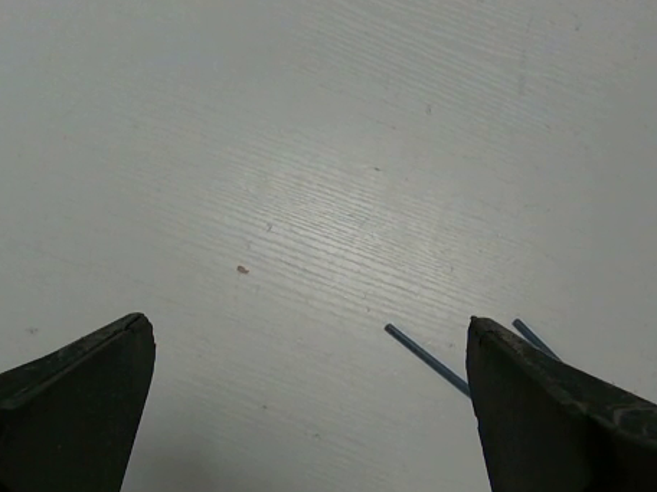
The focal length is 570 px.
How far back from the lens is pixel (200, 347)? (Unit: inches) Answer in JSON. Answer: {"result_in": 12.7}
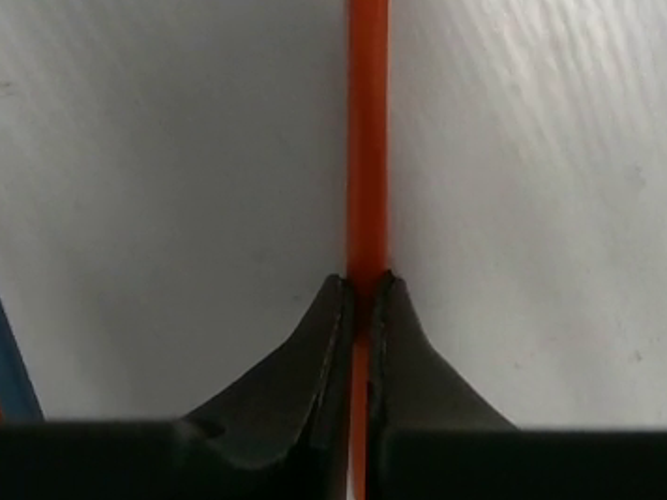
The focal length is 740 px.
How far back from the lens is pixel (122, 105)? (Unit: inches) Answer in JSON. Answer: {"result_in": 5.4}
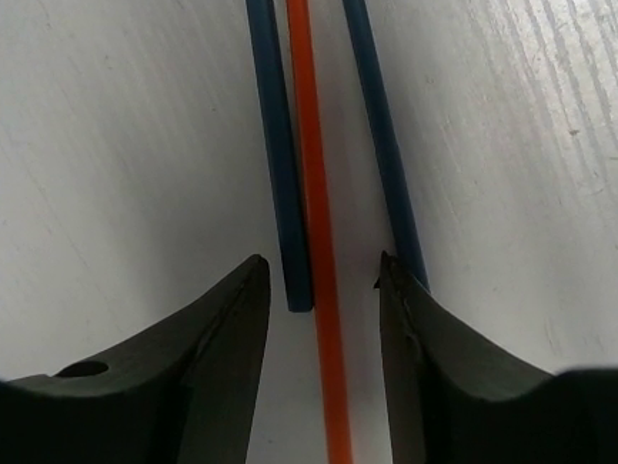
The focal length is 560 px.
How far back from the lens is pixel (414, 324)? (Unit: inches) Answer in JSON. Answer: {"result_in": 3.7}
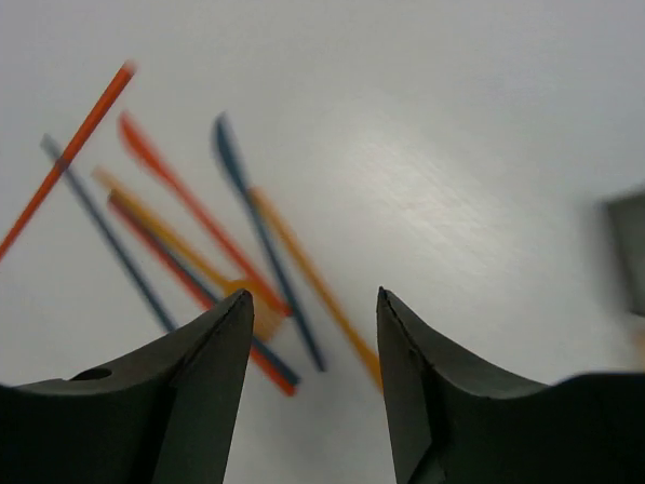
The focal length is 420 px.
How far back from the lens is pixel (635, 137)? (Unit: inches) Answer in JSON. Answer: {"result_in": 10.1}
